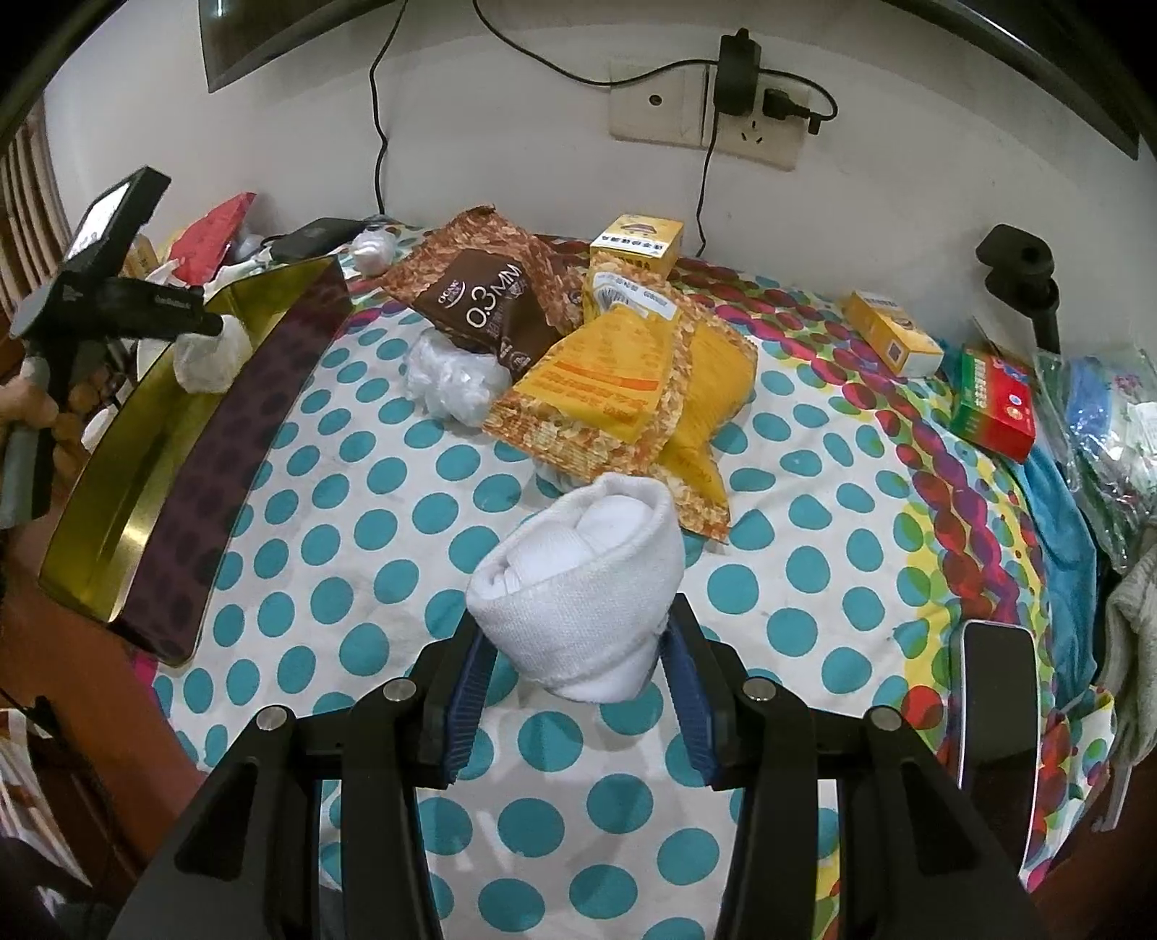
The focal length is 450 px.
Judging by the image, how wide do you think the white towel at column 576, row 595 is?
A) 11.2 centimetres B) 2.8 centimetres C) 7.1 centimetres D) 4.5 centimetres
D
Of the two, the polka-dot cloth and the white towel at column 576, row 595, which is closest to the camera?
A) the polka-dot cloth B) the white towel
B
